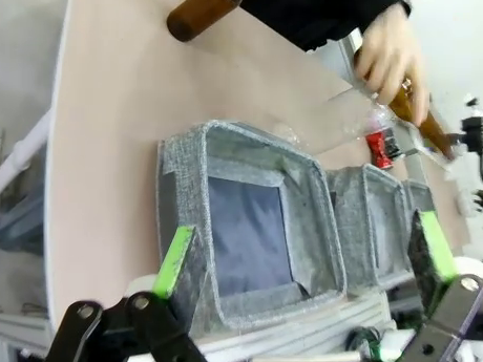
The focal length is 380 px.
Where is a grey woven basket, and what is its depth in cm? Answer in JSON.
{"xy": [221, 152], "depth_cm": 50.8}
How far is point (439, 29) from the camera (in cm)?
303.5
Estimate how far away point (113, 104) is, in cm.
43.0
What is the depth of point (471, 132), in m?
0.83
